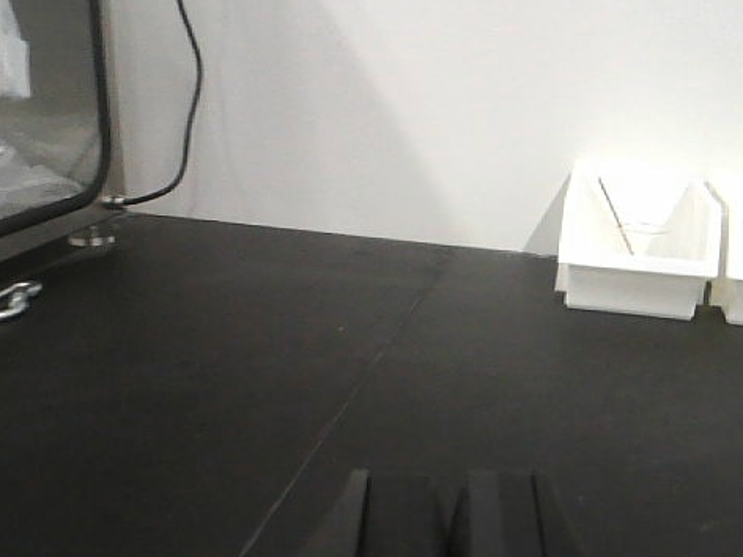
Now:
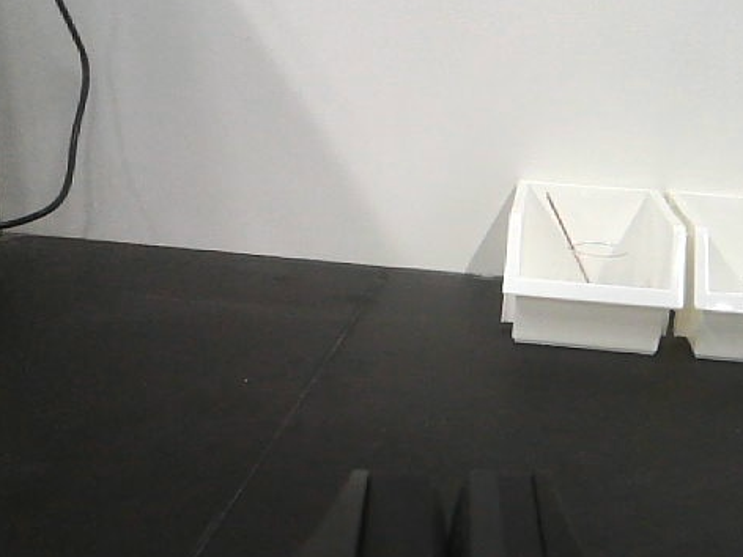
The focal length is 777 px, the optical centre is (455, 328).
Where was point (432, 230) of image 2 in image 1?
[494, 212]
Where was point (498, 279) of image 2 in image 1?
[552, 257]
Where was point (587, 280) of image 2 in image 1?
[633, 253]
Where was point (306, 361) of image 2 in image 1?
[390, 317]
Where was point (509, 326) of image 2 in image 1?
[562, 294]
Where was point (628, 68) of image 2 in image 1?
[674, 68]
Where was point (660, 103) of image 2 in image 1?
[702, 99]
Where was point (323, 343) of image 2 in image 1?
[403, 304]
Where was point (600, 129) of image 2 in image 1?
[648, 123]
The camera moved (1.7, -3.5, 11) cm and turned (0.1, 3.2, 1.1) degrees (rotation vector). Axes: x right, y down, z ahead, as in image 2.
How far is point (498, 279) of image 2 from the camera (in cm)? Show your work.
Match in image 1: (552, 257)
Lens distortion: small
Without the rotation = (552, 257) rotated by (-0.1, -3.2, -1.1) degrees = (507, 257)
Disparity in y = 257 - 279 = -22 px
Pixels from centre = 257 - 328 = -71 px
Depth = (focal length * move down - pixels from centre * move ahead) / disparity = (777 * (-3.5) - (-71) * 11) / (-22) = (-2719.5 - (-781)) / (-22) = -1938.5 / (-22) = 88.1 cm
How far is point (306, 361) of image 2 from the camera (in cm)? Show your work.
Match in image 1: (390, 317)
Lens distortion: small
Without the rotation = (390, 317) rotated by (-0.1, -3.2, -1.1) degrees = (346, 320)
Disparity in y = 320 - 361 = -41 px
Pixels from centre = 320 - 328 = -8 px
Depth = (focal length * move down - pixels from centre * move ahead) / disparity = (777 * (-3.5) - (-8) * 11) / (-41) = (-2719.5 - (-88)) / (-41) = -2631.5 / (-41) = 64.2 cm
